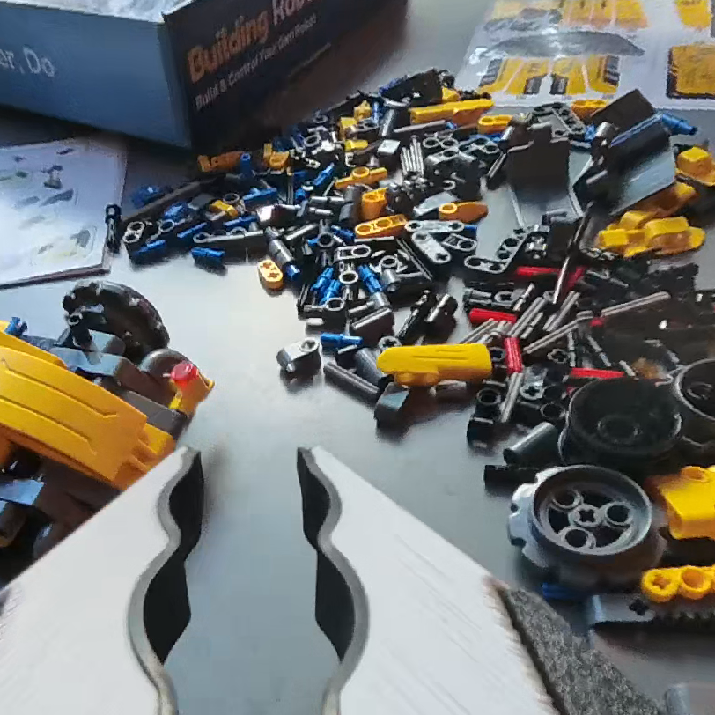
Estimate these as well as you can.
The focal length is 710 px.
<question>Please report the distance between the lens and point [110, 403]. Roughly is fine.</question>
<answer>20 centimeters</answer>
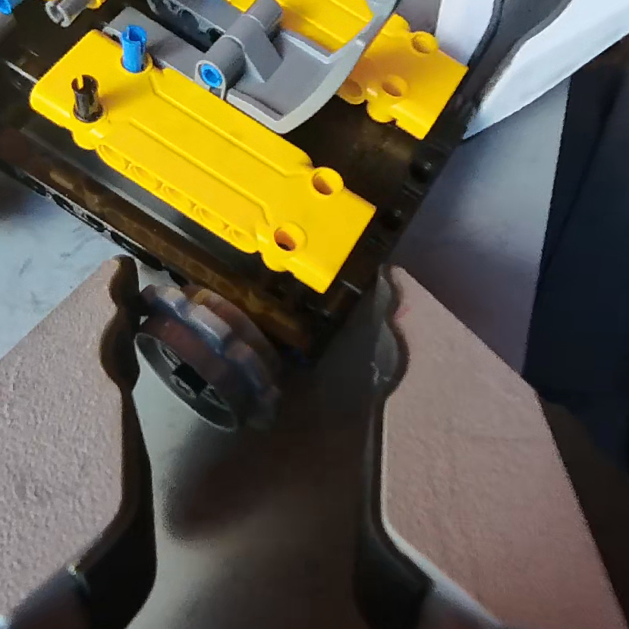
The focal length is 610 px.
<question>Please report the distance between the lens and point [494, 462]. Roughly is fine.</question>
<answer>8 centimeters</answer>
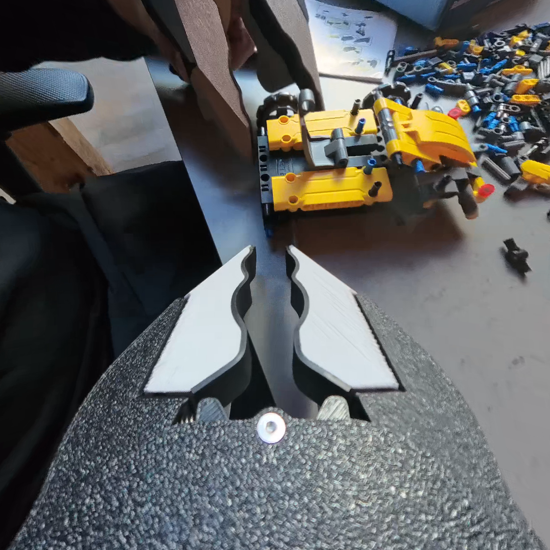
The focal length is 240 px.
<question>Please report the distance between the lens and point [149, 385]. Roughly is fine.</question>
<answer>6 centimeters</answer>
